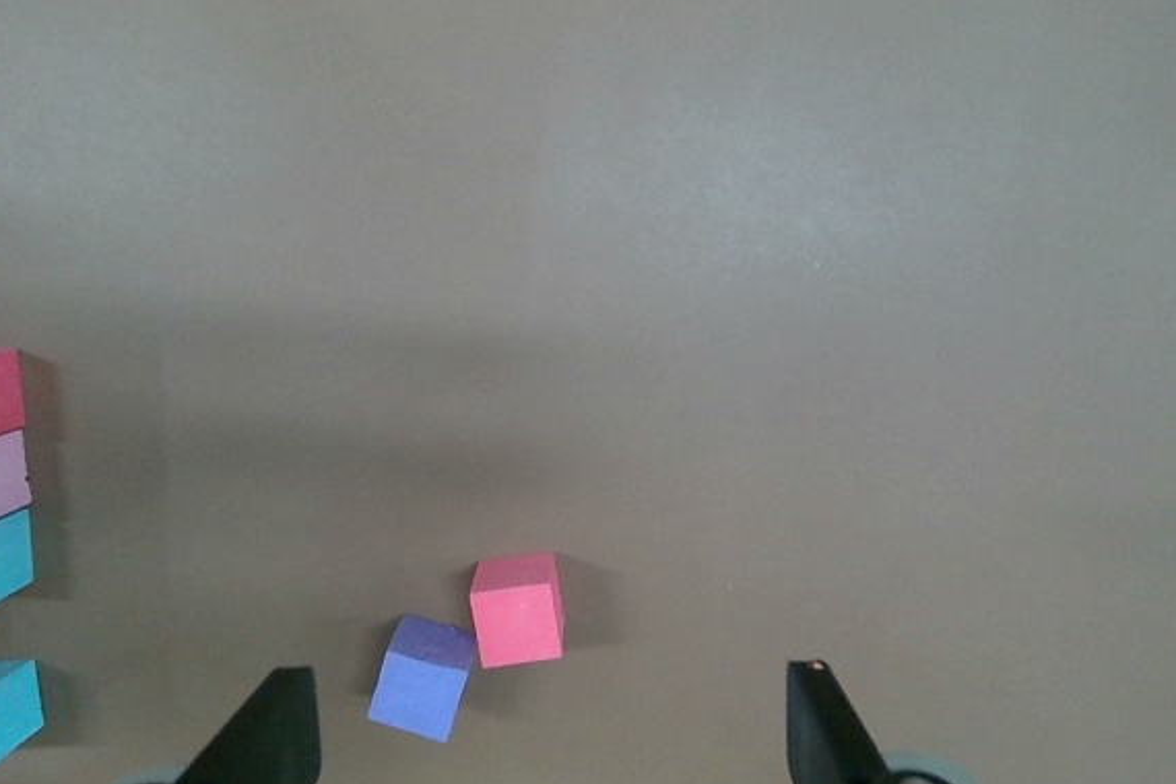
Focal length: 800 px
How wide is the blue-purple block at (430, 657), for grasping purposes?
6.0 centimeters
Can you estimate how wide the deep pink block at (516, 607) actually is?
6.5 centimeters
